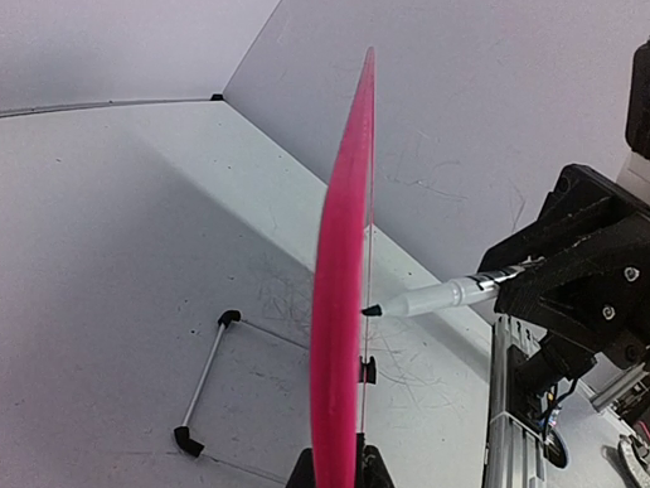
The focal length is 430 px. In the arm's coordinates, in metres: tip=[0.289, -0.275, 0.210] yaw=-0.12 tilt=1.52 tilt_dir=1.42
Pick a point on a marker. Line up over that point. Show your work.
Marker: at (478, 288)
Spot straight below the gripper: below the picture
Gap right in the picture ≈ 0.037 m
Gap up in the picture ≈ 0.065 m
Picture right, in the arm's axes = (cos(yaw), sin(yaw)) = (cos(-0.12), sin(-0.12)) = (0.993, -0.120)
Picture up, in the arm's axes = (-sin(yaw), cos(yaw)) = (0.120, 0.993)
Move = gap right × picture right + gap up × picture up = 0.037 × (0.993, -0.120) + 0.065 × (0.120, 0.993) = (0.045, 0.060) m
Goal = tip + move = (0.289, -0.275) + (0.045, 0.060) = (0.334, -0.215) m
Distance to move = √(0.045² + 0.060²) = 0.075 m
Lined up before moving (within 0.02 m)? 0.075 ≥ 0.02, so no
